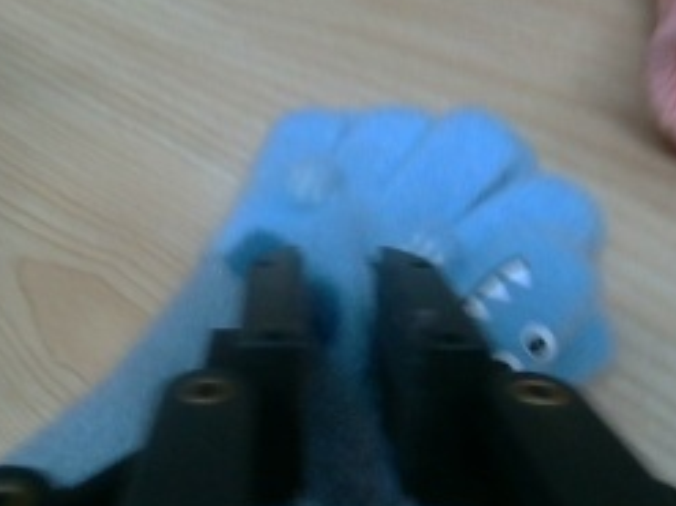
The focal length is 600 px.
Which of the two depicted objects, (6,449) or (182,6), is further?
(182,6)

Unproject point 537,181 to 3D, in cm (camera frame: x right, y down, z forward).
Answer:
(3.9, -1.4, 12.4)

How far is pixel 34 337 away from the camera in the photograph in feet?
0.458

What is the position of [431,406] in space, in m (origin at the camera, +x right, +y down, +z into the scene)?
(0.011, 0.019, 0.073)

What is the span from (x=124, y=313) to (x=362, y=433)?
81 mm

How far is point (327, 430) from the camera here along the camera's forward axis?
0.084 m

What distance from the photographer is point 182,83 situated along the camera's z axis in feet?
0.601

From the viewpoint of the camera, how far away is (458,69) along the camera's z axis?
178 millimetres

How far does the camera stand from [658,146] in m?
0.159

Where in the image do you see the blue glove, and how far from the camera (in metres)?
(439, 179), 0.121 metres

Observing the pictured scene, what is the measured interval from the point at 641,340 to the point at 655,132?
0.195 ft

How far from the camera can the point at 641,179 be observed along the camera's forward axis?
0.154 meters

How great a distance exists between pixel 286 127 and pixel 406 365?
0.086m

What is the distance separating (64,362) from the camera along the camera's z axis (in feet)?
0.445

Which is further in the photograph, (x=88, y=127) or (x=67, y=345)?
(x=88, y=127)

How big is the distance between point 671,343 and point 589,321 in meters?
0.039

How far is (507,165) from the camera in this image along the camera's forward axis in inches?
4.93

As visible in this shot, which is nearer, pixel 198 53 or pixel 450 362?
pixel 450 362
